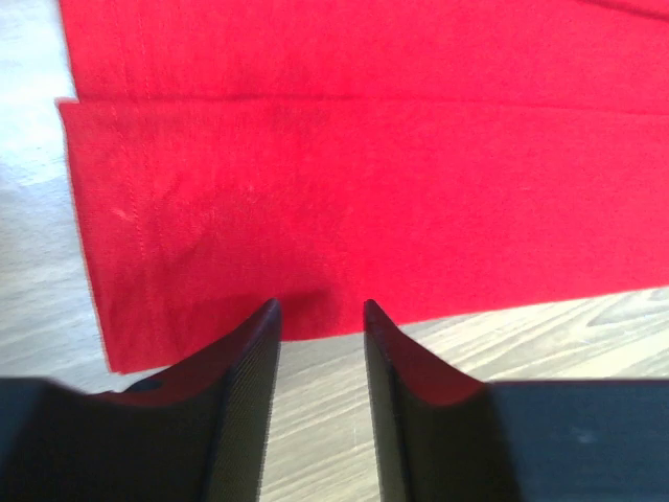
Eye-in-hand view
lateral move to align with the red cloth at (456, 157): Right by 6 cm
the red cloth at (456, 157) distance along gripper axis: 6 cm
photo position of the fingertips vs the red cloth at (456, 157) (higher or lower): Lower
